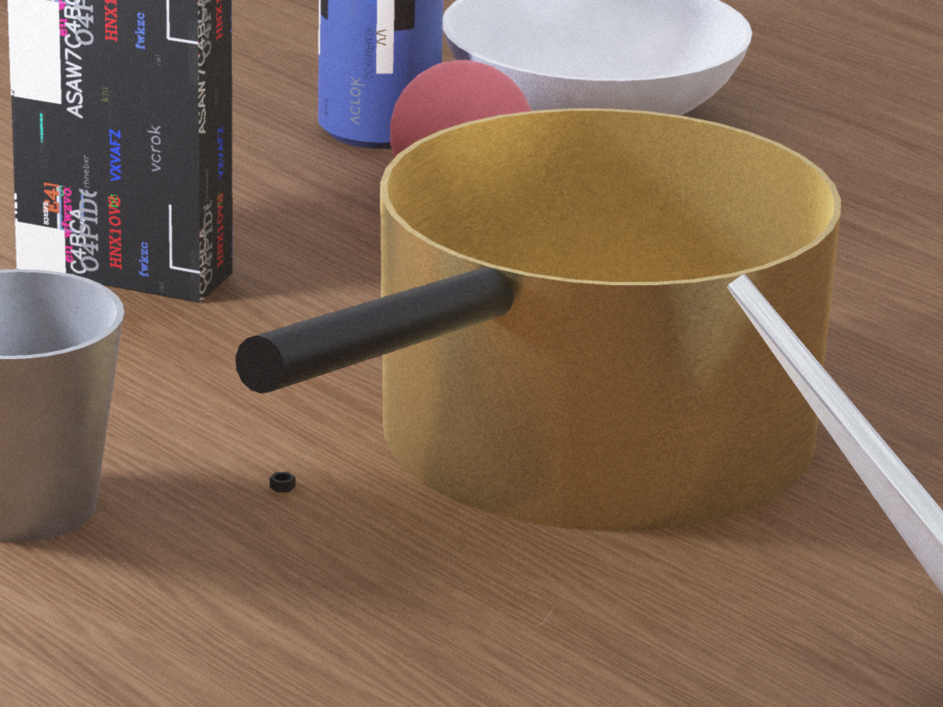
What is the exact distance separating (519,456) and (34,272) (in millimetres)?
220

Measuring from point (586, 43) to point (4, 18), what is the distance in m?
0.346

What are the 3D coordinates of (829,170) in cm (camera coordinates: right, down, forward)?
(19.1, -9.8, 180.0)

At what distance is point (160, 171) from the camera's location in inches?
62.99

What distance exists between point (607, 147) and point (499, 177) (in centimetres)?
5.3

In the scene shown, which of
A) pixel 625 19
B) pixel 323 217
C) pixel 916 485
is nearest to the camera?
pixel 916 485

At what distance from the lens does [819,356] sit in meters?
1.456

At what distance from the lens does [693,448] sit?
141.3 cm

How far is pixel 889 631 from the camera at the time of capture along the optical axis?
4.439ft

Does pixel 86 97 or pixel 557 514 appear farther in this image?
pixel 86 97

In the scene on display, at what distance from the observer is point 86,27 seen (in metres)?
1.583

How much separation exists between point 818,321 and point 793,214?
0.087m

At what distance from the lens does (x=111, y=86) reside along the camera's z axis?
5.219ft

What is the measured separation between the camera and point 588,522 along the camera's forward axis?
1.422 meters

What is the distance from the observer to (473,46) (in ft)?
6.174

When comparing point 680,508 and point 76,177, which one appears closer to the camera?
point 680,508

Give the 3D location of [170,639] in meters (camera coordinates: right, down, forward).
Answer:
(-0.119, 0.113, 1.332)
